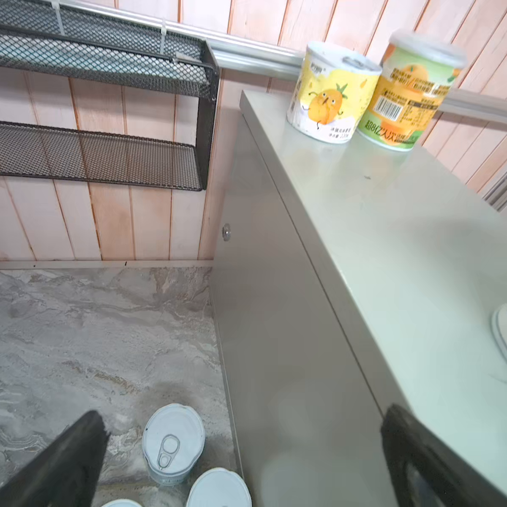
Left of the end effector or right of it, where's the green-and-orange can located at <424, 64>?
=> Right.
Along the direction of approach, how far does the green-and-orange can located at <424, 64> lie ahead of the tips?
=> 248 millimeters.
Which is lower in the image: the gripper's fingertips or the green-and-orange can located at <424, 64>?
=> The gripper's fingertips.
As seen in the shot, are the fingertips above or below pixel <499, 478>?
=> Above.
